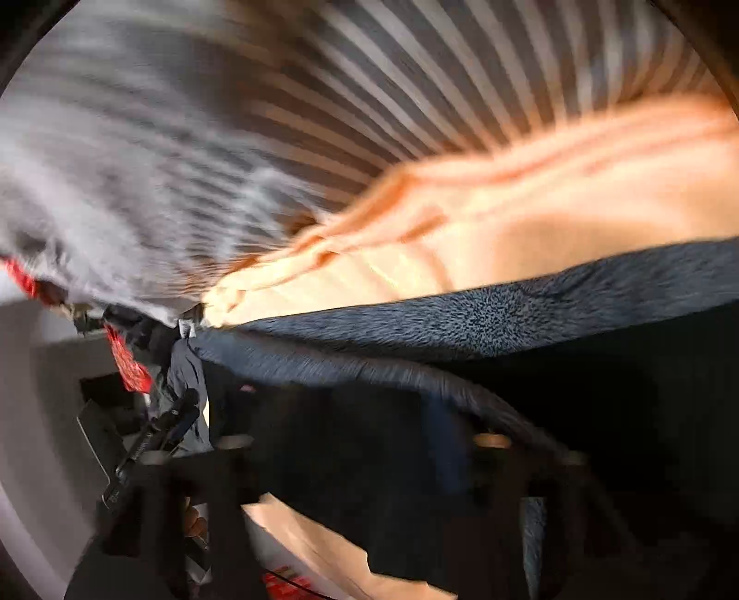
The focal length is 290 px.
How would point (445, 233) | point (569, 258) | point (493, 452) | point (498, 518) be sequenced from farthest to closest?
point (445, 233)
point (569, 258)
point (493, 452)
point (498, 518)

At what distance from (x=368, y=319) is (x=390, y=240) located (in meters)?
0.057

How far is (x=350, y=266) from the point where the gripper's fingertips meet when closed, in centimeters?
8.2

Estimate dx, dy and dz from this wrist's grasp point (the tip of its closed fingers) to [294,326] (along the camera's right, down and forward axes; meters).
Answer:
(-0.061, -0.024, 0.111)

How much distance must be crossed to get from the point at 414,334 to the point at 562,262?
0.093 meters

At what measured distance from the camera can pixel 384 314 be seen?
0.586 ft

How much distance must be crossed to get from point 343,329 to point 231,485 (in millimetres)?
147

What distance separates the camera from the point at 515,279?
0.123 meters

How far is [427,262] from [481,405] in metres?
0.079

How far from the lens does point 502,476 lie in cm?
6.4

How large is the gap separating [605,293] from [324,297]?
0.572 feet

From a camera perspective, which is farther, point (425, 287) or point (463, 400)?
point (425, 287)

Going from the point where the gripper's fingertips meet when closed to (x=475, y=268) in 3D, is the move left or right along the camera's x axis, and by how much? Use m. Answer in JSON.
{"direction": "right", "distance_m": 0.054}

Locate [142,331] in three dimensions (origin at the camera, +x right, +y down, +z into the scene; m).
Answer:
(-0.538, 0.046, 0.539)

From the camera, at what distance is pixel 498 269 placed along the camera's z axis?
126mm

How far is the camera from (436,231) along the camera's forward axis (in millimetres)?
138

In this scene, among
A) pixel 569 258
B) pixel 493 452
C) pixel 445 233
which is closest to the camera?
pixel 493 452

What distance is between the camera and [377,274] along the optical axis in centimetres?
17.1

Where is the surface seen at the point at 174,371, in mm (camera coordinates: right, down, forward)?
(-479, 150, 596)

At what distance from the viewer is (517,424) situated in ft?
0.315

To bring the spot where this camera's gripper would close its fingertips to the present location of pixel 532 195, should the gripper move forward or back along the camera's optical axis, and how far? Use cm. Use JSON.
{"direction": "back", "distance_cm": 2.7}

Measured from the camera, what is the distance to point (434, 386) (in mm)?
128

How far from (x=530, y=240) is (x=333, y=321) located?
0.469 ft

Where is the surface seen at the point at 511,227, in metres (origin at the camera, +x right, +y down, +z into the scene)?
(0.067, -0.039, 0.115)

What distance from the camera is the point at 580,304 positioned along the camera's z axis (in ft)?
0.334

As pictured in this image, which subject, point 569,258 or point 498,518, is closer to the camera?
point 498,518
